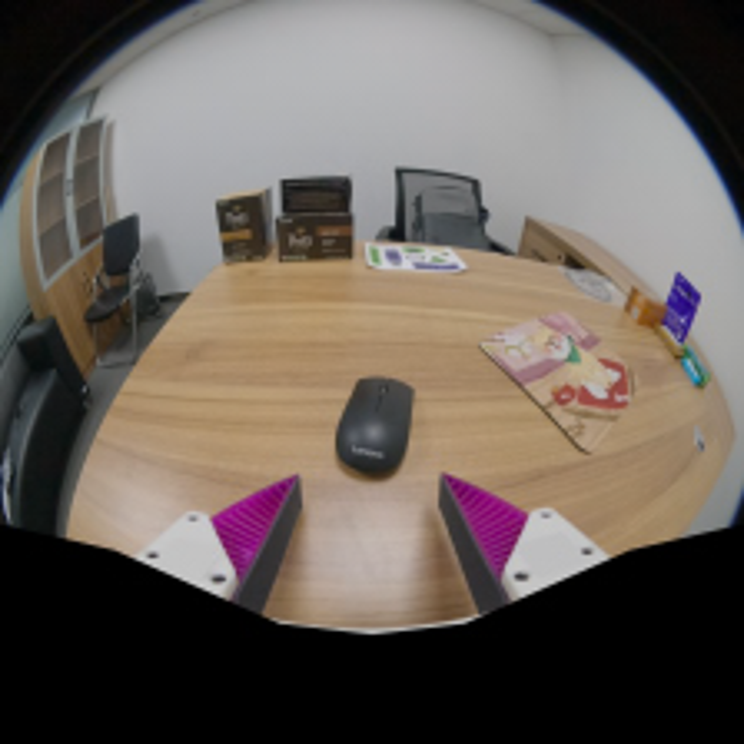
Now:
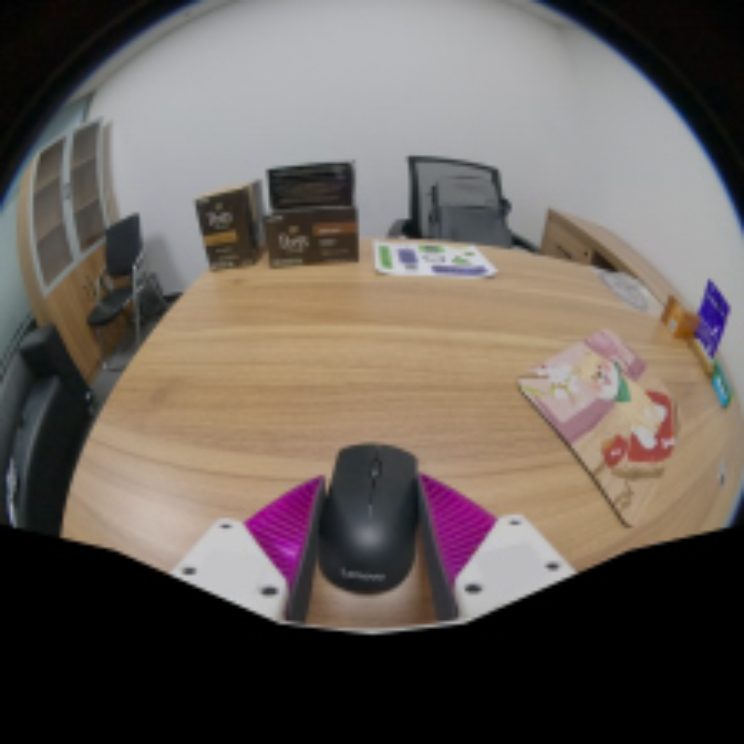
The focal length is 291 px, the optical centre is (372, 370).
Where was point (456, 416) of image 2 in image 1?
[431, 362]
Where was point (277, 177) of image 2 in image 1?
[288, 186]
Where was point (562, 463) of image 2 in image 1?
[515, 397]
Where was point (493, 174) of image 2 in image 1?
[473, 184]
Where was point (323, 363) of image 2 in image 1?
[330, 328]
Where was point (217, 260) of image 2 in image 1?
[231, 254]
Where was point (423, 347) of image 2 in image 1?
[405, 318]
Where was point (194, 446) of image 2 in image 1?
[228, 385]
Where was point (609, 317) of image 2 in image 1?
[567, 303]
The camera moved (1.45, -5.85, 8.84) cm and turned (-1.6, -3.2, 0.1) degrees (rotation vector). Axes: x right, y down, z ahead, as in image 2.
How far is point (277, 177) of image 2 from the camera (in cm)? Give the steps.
In image 1: (288, 186)
Lens distortion: too large to triangulate
Depth by eye ≈ 34.7 cm
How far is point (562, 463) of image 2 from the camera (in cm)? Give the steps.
In image 1: (515, 397)
Lens distortion: too large to triangulate
Depth by eye ≈ 20.2 cm
